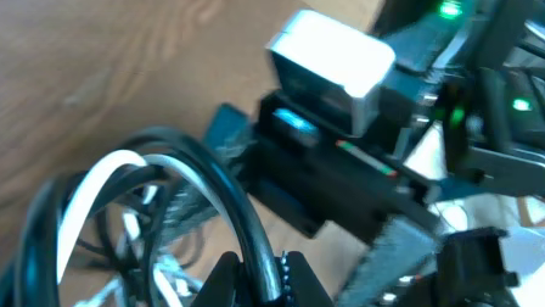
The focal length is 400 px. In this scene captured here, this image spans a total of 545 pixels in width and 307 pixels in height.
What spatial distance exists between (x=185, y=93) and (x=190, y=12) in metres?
0.179

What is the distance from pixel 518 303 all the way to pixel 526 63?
0.225 metres

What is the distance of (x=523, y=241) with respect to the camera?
0.362 meters

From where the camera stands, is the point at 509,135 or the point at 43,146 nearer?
the point at 509,135

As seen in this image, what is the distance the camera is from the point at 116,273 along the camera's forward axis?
0.366 m

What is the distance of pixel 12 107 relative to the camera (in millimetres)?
402

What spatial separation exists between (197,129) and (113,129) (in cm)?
10.4

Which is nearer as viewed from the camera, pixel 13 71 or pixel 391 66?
pixel 391 66

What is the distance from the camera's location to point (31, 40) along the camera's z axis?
456 millimetres

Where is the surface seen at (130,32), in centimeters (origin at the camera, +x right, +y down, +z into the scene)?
(-19.9, -17.0, 54.1)

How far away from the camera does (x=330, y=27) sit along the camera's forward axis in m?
0.146

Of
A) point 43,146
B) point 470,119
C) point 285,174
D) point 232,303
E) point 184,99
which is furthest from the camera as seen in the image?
point 184,99

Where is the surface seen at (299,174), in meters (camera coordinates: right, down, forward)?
(0.013, 0.010, 0.197)

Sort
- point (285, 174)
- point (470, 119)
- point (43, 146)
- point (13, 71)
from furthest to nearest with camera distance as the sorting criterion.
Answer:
point (13, 71), point (43, 146), point (470, 119), point (285, 174)

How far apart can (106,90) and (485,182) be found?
0.414 m

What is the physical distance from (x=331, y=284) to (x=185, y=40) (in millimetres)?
397

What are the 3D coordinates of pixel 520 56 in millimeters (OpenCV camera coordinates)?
(145, -57, 231)

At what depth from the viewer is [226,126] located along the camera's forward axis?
0.201 meters

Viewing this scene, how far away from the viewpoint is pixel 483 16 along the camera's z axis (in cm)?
19.1

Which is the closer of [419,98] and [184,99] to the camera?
[419,98]

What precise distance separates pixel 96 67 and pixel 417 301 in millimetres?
459

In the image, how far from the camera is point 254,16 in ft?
2.347

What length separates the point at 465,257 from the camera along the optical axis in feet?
1.252
